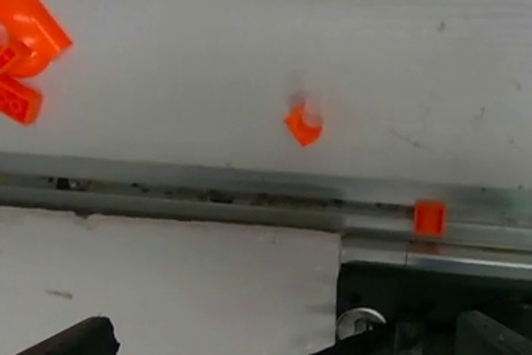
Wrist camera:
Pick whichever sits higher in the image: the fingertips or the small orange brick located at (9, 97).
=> the small orange brick located at (9, 97)
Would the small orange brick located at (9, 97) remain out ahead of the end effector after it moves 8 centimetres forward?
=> yes
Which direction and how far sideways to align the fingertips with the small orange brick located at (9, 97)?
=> left 14.3 centimetres
